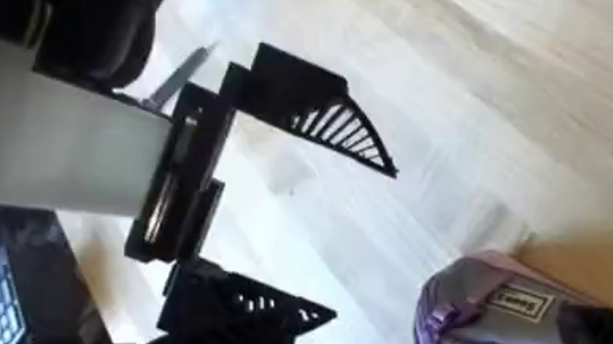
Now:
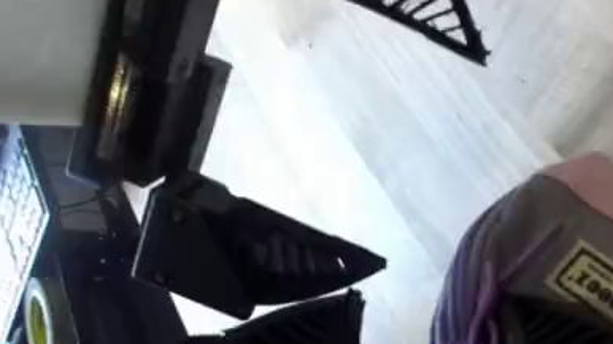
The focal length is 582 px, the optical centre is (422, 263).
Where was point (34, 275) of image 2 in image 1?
out of view
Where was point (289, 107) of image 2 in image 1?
[270, 235]
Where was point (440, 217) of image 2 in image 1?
[388, 303]
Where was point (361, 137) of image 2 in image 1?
[328, 253]
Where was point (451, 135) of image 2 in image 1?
[395, 249]
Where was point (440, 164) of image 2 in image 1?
[387, 268]
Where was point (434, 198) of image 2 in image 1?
[383, 291]
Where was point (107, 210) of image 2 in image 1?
[75, 329]
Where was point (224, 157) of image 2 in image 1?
hidden
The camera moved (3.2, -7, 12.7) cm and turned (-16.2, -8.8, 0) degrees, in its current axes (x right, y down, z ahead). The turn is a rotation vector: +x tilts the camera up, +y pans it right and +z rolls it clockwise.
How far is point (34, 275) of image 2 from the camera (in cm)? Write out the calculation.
In image 1: out of view, so can't triangulate
Depth by eye: about 64.7 cm
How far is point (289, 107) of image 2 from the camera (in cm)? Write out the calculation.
In image 1: (270, 235)
Lens distortion: small
With the camera's turn undone = (270, 235) rotated by (16.2, 8.8, 0) degrees = (357, 66)
Shift in x = 357 - 289 = 68 px
Pixels from centre = 357 - 422 = -65 px
Depth = (focal length * move right - pixels from centre * move ahead) / shift = (582 * 3.2 - (-65) * 12.7) / 68 = (1862.4 - (-825.5)) / 68 = 2687.9 / 68 = 39.5 cm
